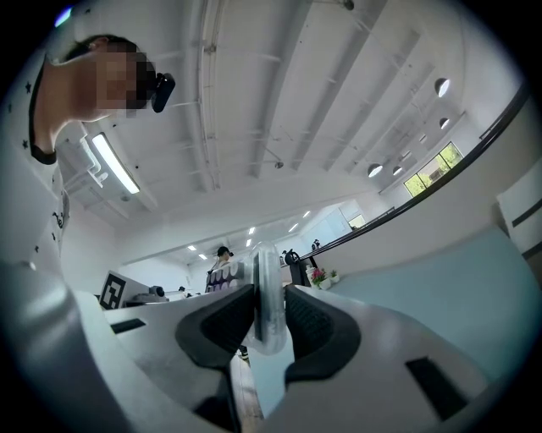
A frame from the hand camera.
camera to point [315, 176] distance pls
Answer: 167.2 in.
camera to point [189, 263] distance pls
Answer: 234.8 in.
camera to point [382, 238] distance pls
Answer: 22.3 in.
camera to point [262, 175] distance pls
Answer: 139.0 in.
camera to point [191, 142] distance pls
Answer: 74.4 in.
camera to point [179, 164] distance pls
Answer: 84.0 in.
